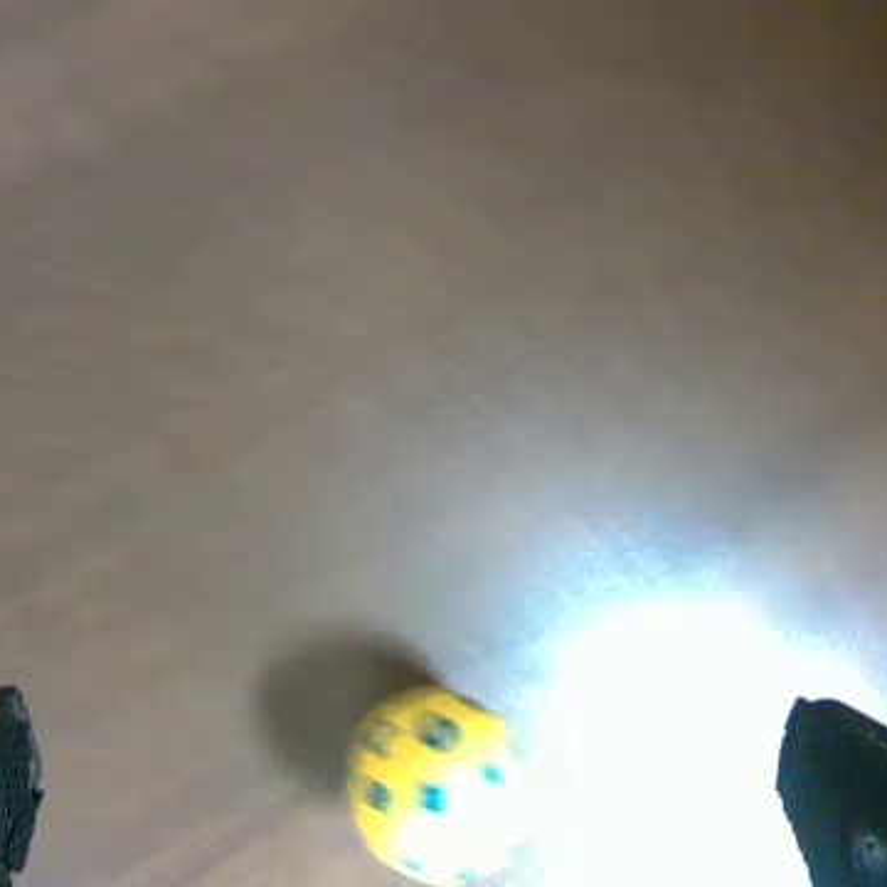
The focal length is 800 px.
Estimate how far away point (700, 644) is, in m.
0.36
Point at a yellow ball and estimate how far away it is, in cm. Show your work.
Pixel: (429, 750)
Edge pixels: (348, 794), (505, 780)
Apparent size = sqrt((505 - 348)^2 + (794 - 780)^2) = 158 px
Real size ≈ 5.7 cm
Depth = focal length * real size / apparent size = 800 * 5.7 / 158 = 28.9 cm
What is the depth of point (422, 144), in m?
0.32
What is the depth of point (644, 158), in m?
0.35
